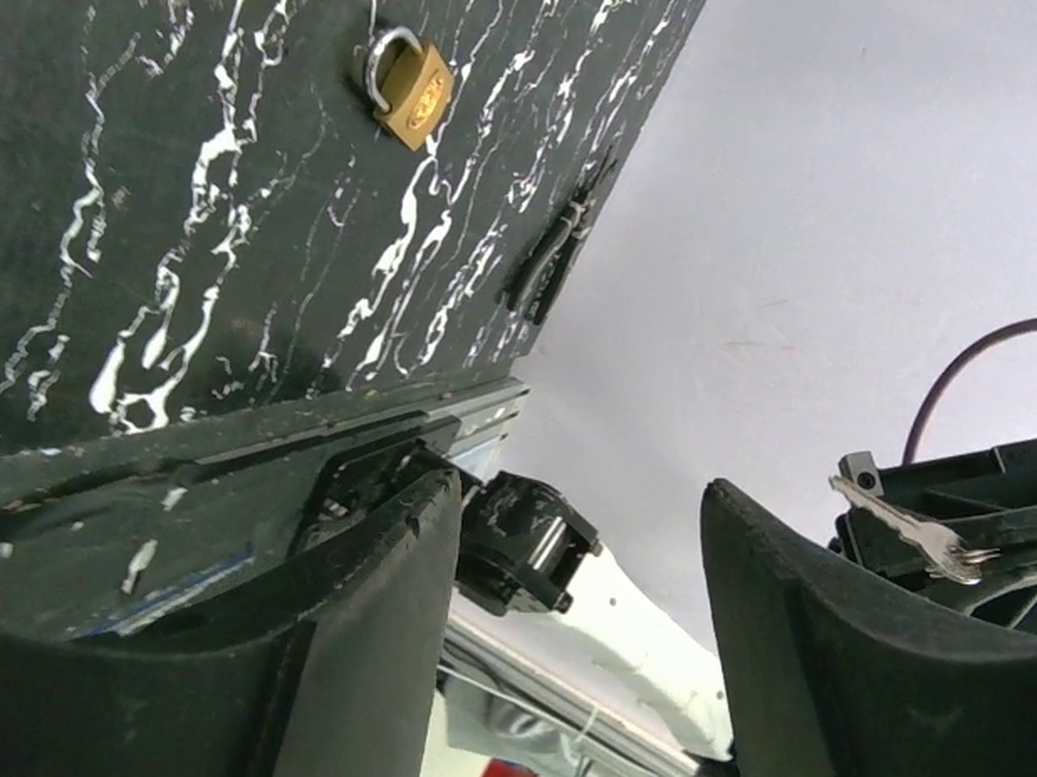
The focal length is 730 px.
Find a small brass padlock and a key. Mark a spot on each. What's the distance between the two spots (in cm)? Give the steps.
Small brass padlock: at (410, 98), depth ≈ 28.6 cm
Key: at (923, 534), depth ≈ 20.1 cm
Difference in the image plane ≈ 22.7 cm
Depth difference = 28.6 - 20.1 = 8.5 cm
Straight-line distance = sqrt(difference in the image plane^2 + depth difference^2) = sqrt(22.7^2 + 8.5^2) = 24.2 cm
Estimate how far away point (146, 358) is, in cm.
24.4
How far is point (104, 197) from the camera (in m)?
0.197
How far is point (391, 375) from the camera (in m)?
0.450
